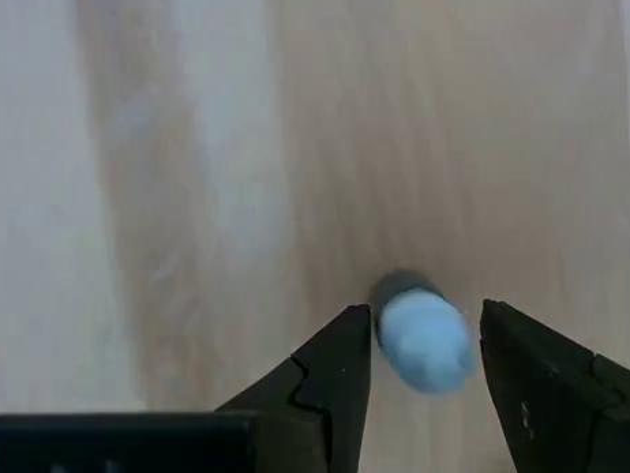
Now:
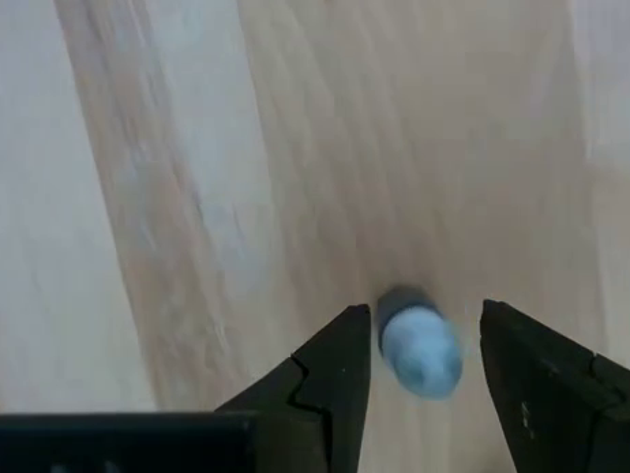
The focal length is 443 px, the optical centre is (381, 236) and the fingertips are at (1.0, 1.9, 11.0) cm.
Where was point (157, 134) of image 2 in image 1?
[163, 76]
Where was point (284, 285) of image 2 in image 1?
[288, 266]
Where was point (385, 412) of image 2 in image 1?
[387, 408]
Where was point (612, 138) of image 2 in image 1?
out of view
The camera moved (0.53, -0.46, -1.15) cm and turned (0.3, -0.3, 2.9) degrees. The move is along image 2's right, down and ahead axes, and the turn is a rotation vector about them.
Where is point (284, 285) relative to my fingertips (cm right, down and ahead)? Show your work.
Same point in image 1: (288, 266)
Lens distortion: small
Corrected for the turn = (288, 266) rotated by (-0.3, 0.3, -2.9) degrees = (292, 273)
Disparity in y = 273 − 285 = -12 px
Pixels from centre = 273 − 236 = 37 px
Depth = (focal length × move down − pixels from centre × move ahead) ÷ disparity = (443 × (-0.46) − 37 × (-1.15)) ÷ (-12) = (-203.78 − (-42.55)) ÷ (-12) = -161.23 ÷ (-12) = 13.4 cm
Right of the camera = (x − centre x) × depth ÷ focal length = (284 − 381) × 13.4 ÷ 443 = -2.9 cm
Down from the camera = (y − centre y) × depth ÷ focal length = (285 − 236) × 13.4 ÷ 443 = 1.5 cm
From the fingertips = (right, down, depth) − fingertips = (-2.9, 1.5, 13.4) − (1.0, 1.9, 11.0) = (-3.9, -0.4, 2.4) cm
Would the fingertips close on that exact spot? no
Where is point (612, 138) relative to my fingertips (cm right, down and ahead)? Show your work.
Same point in image 1: out of view, so can't triangulate
Estimated depth ≈ 13.5 cm
Right of the camera = (x − centre x) × depth ÷ focal length = (612 − 381) × 13.5 ÷ 443 = 7.0 cm
Down from the camera = (y − centre y) × depth ÷ focal length = (138 − 236) × 13.5 ÷ 443 = -3.0 cm
From the fingertips = (right, down, depth) − fingertips = (7.0, -3.0, 13.5) − (1.0, 1.9, 11.0) = (6.0, -4.9, 2.5) cm
Would the fingertips close on that exact spot? no
